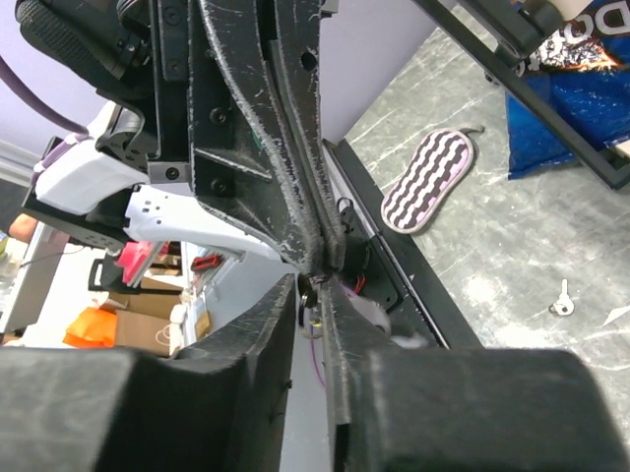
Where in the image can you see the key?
[312, 293]

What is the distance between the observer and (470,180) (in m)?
0.489

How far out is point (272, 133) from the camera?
0.426 feet

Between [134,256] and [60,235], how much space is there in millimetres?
539

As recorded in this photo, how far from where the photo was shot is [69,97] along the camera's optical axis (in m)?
0.610

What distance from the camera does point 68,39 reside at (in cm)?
19.3

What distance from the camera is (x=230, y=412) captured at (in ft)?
0.173

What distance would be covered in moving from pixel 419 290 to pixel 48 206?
17.26 inches

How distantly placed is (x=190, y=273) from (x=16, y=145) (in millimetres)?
500

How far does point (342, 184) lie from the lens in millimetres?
686

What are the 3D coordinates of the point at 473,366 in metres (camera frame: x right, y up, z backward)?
(0.013, -0.011, -0.033)

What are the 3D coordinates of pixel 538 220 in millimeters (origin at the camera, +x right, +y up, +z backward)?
(229, 14, -406)

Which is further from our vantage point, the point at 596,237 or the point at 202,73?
the point at 596,237

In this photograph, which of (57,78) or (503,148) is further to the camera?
(57,78)

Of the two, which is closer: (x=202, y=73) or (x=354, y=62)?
(x=202, y=73)

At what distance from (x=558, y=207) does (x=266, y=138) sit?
373 mm

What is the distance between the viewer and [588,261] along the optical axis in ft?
1.179

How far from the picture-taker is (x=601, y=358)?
0.327 metres
